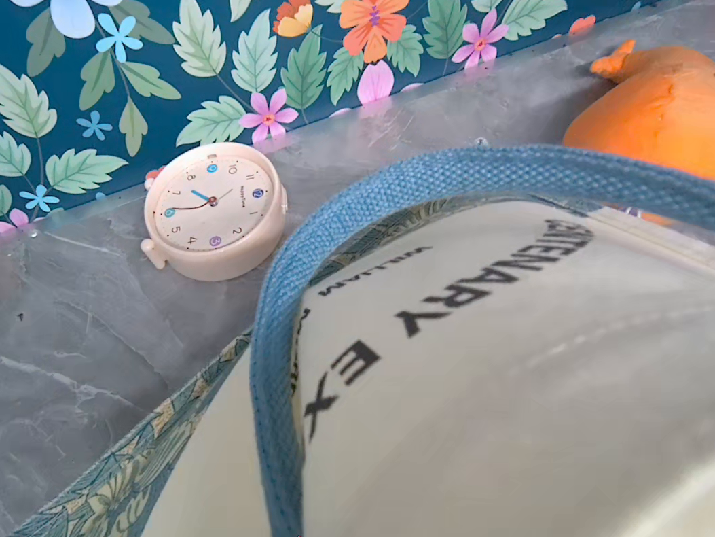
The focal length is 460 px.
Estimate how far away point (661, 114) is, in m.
0.312
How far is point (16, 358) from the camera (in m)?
0.405
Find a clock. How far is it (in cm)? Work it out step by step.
Location: (215, 198)
Endpoints: (144, 205), (284, 217)
Size in the image = sqrt((284 - 144)**2 + (217 - 205)**2) = 141 px
Physical size ~ 13.0 cm
Depth = focal length * physical size / size in the image = 460 * 13.0 / 141 = 42.4 cm
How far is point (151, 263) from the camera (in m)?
0.435
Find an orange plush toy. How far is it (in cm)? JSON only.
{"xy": [677, 116], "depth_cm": 30.9}
